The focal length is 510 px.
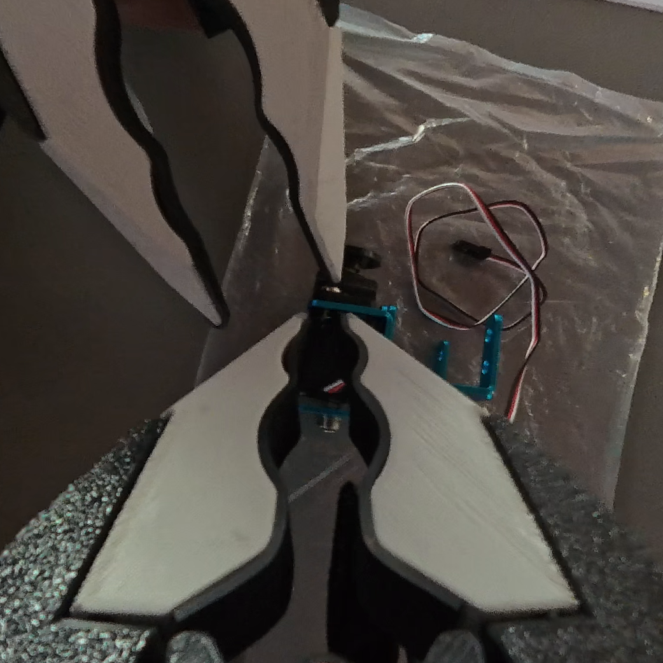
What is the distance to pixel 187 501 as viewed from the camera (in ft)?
0.25

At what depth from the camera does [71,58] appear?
0.12 metres

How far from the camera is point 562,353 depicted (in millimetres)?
215

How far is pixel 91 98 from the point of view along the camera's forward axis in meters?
0.13

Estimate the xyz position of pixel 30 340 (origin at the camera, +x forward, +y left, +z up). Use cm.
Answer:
(19.7, 11.6, -0.5)

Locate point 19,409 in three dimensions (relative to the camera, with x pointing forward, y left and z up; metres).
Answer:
(0.192, 0.119, -0.031)

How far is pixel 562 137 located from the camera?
0.756 feet

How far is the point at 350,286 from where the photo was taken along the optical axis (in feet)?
0.51

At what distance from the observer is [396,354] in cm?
11.3

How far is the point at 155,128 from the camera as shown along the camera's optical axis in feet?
0.71

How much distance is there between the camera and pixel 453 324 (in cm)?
20.6
